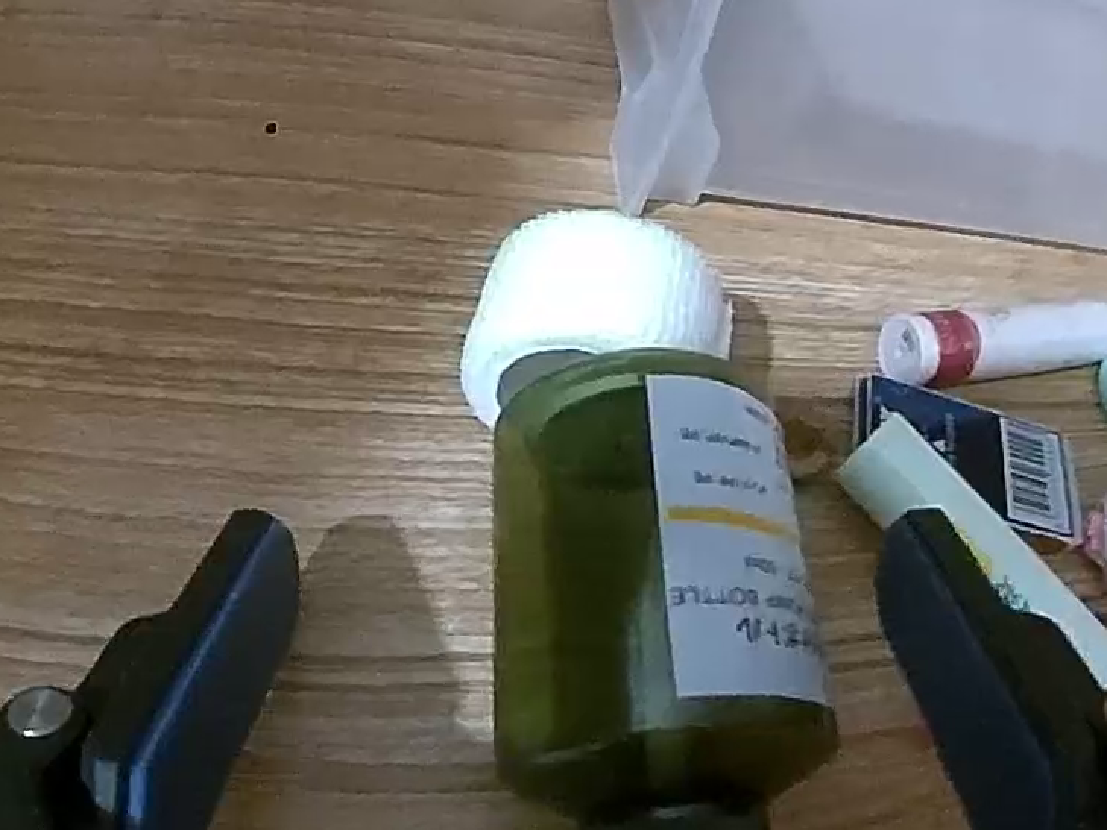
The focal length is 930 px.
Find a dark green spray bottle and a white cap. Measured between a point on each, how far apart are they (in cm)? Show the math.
Dark green spray bottle: pixel (662, 674), depth ≈ 9.0 cm
White cap: pixel (577, 282), depth ≈ 13.0 cm
Difference in the image plane ≈ 4.1 cm
Depth difference = 13.0 - 9.0 = 4.0 cm
Total distance = sqrt(difference in the image plane^2 + depth difference^2) = sqrt(4.1^2 + 4.0^2) = 5.7 cm
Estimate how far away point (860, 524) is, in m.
0.156
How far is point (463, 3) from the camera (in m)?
0.239
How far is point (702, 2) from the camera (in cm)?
16.0
